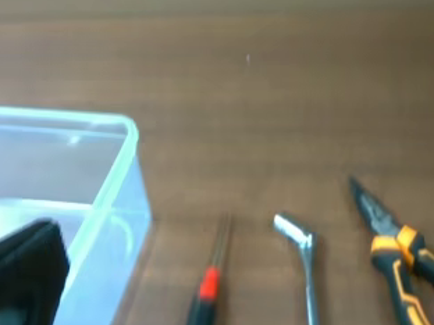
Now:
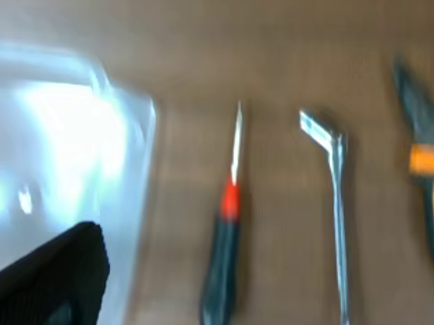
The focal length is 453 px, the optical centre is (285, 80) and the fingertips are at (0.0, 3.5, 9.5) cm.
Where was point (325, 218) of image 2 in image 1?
[297, 307]
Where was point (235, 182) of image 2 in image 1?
[215, 270]
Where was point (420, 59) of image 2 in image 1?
[371, 184]
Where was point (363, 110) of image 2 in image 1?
[328, 221]
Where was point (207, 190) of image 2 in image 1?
[186, 288]
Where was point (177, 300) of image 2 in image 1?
out of view
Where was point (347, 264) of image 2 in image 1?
out of view
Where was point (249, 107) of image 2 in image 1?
[231, 218]
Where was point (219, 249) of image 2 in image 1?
out of view
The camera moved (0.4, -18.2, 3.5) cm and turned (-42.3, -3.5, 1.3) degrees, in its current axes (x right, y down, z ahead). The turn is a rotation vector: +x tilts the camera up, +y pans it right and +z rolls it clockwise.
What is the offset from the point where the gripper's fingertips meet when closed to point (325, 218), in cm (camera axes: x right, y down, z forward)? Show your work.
In image 1: (297, 307)
Lens distortion: small
Corrected for the turn = (297, 307) rotated by (42.3, 3.5, -1.3) degrees = (325, -48)
Disparity in y = -48 − 218 = -266 px
Pixels from centre = -48 − 80 = -128 px
Depth = (focal length × move down − pixels from centre × move ahead) / disparity = (453 × (-18.2) − (-128) × 3.5) / (-266) = (-8244.6 − (-448)) / (-266) = -7796.6 / (-266) = 29.3 cm
Right of the camera = (x − centre x) × depth / focal length = (325 − 285) × 29.3 / 453 = 2.6 cm
Down from the camera = (y − centre y) × depth / focal length = (218 − 80) × 29.3 / 453 = 8.9 cm
From the fingertips = (right, down, depth) − fingertips = (2.6, 8.9, 29.3) − (0.0, 3.5, 9.5) = (2.6, 5.4, 19.8) cm
Would closing now pinch that exact spot? no
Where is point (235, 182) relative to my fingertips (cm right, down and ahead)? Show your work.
In image 1: (215, 270)
Lens distortion: small
Corrected for the turn = (215, 270) rotated by (42.3, 3.5, -1.3) degrees = (246, -80)
Disparity in y = -80 − 182 = -262 px
Pixels from centre = -80 − 80 = -160 px
Depth = (focal length × move down − pixels from centre × move ahead) / disparity = (453 × (-18.2) − (-160) × 3.5) / (-262) = (-8244.6 − (-560)) / (-262) = -7684.6 / (-262) = 29.3 cm
Right of the camera = (x − centre x) × depth / focal length = (235 − 285) × 29.3 / 453 = -3.2 cm
Down from the camera = (y − centre y) × depth / focal length = (182 − 80) × 29.3 / 453 = 6.6 cm
From the fingertips = (right, down, depth) − fingertips = (-3.2, 6.6, 29.3) − (0.0, 3.5, 9.5) = (-3.2, 3.1, 19.8) cm
Would closing now pinch that exact spot? no
